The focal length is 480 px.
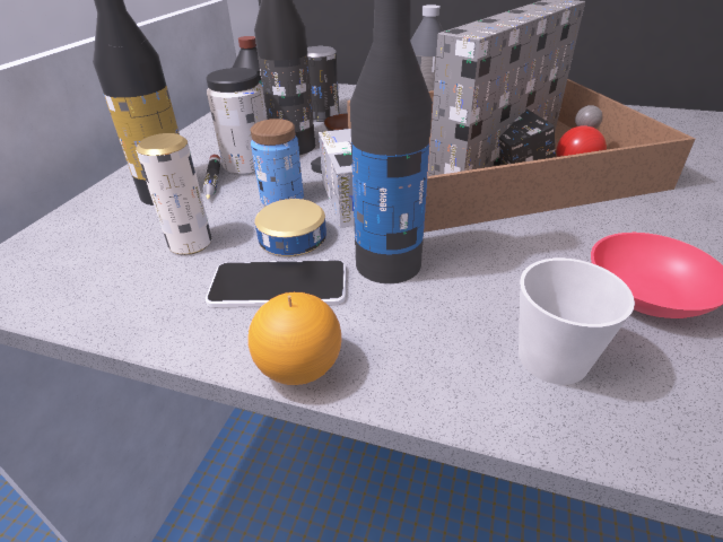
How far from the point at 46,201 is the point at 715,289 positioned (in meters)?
0.884

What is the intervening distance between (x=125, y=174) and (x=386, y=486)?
977mm

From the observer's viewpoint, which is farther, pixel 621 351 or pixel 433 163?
pixel 433 163

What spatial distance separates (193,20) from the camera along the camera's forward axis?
38.93 inches

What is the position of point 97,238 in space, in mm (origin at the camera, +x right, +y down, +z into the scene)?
(-336, -41, 610)

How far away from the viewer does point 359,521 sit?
118.6cm

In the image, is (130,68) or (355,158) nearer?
(355,158)

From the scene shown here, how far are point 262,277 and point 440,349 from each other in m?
0.209

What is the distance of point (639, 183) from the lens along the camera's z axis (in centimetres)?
65.4

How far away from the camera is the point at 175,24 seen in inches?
37.01

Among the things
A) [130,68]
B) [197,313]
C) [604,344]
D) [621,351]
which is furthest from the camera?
[130,68]

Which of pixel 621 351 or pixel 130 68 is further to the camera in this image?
pixel 130 68

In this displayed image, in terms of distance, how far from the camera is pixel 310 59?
2.776 feet

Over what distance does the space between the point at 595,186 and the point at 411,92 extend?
35.3 centimetres

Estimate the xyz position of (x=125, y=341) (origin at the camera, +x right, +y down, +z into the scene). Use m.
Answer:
(-0.228, 0.068, 0.464)

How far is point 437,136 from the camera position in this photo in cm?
63.9

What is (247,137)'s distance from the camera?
704 mm

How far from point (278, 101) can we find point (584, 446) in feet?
2.045

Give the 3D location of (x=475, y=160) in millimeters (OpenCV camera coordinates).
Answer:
(154, -149, 650)

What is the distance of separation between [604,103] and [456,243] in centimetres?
40.6

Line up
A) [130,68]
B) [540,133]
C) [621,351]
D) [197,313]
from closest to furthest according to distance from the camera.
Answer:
1. [621,351]
2. [197,313]
3. [130,68]
4. [540,133]

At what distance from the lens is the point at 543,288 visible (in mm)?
429

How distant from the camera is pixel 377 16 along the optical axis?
1.280ft
